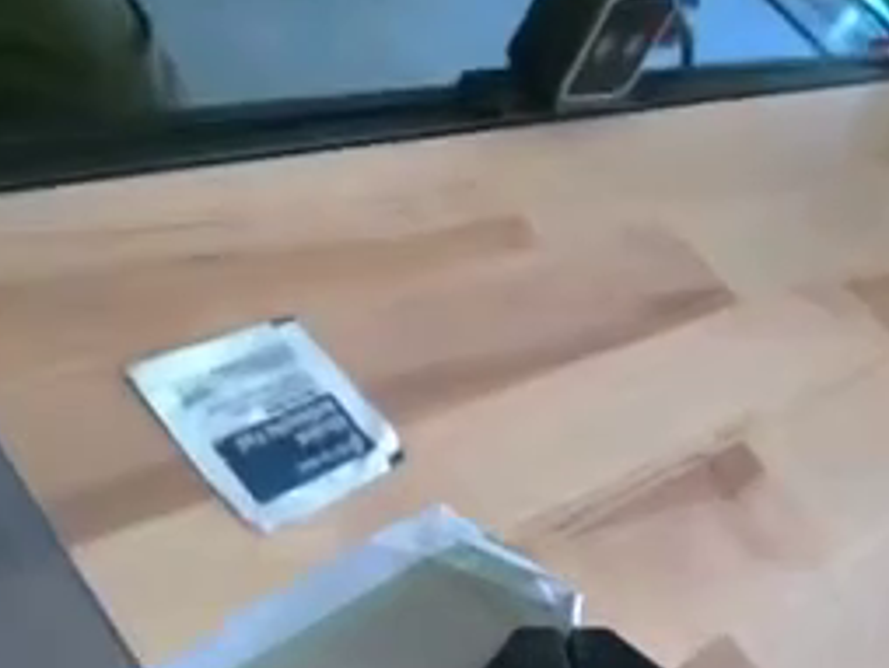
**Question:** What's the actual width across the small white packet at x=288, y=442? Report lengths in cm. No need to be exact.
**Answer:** approx. 5 centimetres

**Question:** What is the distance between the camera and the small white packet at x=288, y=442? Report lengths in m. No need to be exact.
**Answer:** approx. 0.28 metres

